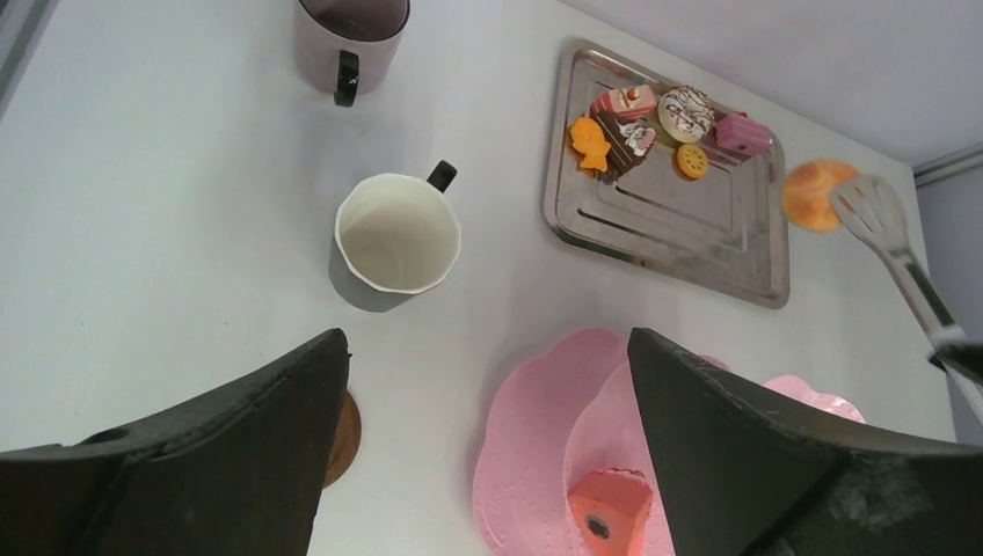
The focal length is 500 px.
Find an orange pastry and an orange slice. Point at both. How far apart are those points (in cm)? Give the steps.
Orange pastry: at (812, 192), depth ~ 44.3 cm
Orange slice: at (609, 510), depth ~ 31.0 cm
Difference across the image ~ 30.8 cm
Depth difference = 44.3 - 31.0 = 13.3 cm
Distance = sqrt(difference across the image**2 + depth difference**2) = sqrt(30.8**2 + 13.3**2) = 33.5 cm
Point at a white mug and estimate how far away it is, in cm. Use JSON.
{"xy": [398, 242], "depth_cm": 40.8}
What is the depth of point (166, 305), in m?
0.362
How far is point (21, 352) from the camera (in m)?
0.324
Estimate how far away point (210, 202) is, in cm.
39.1
